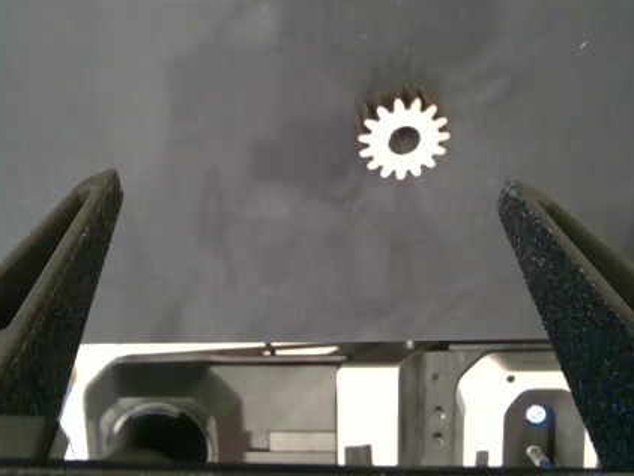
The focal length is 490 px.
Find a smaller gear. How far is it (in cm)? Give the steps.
Pixel: (406, 137)
Endpoints: (363, 142), (441, 128)
Span in the image = sqrt((441 - 363)^2 + (142 - 128)^2) = 79 px
Real span ≈ 3.6 cm
Depth = focal length * real span / span in the image = 490 * 3.6 / 79 = 22.3 cm
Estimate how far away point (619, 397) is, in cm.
8.1
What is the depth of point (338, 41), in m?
0.229
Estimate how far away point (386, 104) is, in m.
0.238
